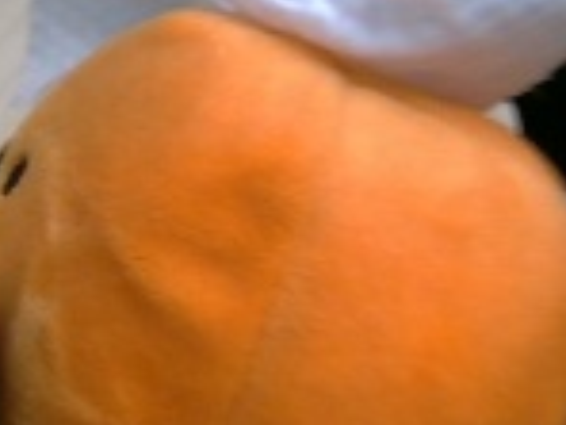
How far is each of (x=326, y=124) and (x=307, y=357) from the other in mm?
24

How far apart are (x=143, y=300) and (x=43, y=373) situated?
1.4 cm

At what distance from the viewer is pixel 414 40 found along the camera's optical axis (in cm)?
11.2

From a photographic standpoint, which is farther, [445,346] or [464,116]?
[464,116]

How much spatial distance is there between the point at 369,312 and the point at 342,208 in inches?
0.41

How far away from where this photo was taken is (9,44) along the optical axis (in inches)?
14.42

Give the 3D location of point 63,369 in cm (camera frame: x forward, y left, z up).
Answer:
(8.3, 2.3, -1.6)

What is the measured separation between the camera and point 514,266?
0.088m

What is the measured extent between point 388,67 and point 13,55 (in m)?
0.283

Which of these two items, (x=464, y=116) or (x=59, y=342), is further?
(x=464, y=116)

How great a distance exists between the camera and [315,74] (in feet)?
0.302

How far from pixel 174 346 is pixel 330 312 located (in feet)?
0.051

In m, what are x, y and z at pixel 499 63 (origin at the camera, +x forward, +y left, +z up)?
(0.114, -0.028, 0.020)

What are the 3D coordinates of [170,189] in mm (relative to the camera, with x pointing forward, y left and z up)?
(83, 11, 2)

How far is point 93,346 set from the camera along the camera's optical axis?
8.2 centimetres

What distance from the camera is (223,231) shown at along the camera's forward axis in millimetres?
81

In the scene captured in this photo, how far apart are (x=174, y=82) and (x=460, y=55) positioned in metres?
0.043

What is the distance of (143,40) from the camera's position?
0.094m

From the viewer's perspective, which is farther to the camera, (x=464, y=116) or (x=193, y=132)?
(x=464, y=116)

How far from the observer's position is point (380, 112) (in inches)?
3.55

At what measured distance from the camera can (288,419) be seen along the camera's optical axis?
3.07 inches
